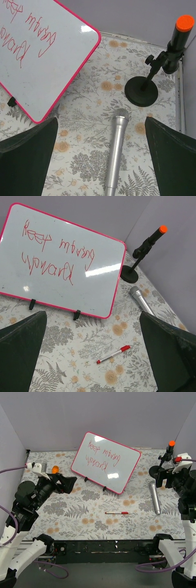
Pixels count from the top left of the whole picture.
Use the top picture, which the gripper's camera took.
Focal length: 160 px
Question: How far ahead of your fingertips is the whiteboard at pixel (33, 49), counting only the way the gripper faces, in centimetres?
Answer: 31.5

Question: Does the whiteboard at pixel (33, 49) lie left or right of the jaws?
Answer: left

